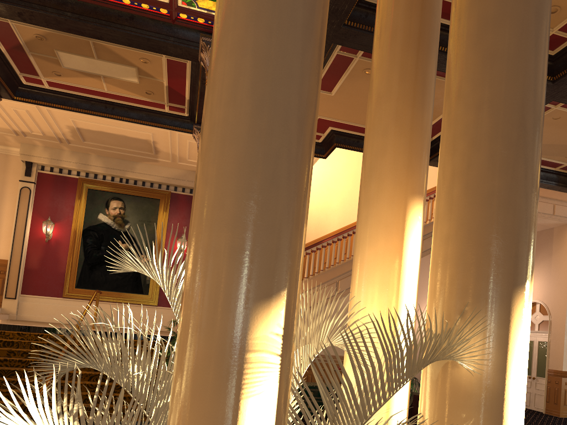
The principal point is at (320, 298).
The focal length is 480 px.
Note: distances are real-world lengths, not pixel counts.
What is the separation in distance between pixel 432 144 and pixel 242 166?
394 inches

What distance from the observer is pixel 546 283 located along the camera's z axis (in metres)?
15.0

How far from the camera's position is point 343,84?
839cm

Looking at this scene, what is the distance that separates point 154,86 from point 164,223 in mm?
5810

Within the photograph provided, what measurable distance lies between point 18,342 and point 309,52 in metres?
9.95

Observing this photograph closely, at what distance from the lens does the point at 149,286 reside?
14.2m

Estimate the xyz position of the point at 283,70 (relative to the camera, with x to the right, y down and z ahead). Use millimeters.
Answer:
(-117, -642, 1357)

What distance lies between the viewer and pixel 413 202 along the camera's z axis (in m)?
2.39

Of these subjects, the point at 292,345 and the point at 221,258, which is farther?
the point at 292,345

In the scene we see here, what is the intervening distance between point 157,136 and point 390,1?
10.6m

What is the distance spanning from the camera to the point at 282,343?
4.47 ft

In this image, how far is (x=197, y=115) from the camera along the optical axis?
9.44 meters

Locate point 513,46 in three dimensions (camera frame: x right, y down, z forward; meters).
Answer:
(0.62, -0.83, 1.59)

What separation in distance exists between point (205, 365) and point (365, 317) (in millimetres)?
1188

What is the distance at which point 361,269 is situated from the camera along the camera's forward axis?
94.7 inches

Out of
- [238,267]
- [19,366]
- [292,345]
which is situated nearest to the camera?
[238,267]

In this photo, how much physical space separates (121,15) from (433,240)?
711 centimetres

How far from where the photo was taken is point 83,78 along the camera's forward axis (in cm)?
892

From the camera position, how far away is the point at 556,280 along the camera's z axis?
48.0 ft

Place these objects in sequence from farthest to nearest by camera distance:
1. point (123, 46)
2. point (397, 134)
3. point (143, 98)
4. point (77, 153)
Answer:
1. point (77, 153)
2. point (143, 98)
3. point (123, 46)
4. point (397, 134)

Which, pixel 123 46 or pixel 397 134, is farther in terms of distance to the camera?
pixel 123 46

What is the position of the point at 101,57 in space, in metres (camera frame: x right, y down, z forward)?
(-3.78, -4.08, 8.14)

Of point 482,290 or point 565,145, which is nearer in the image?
point 482,290
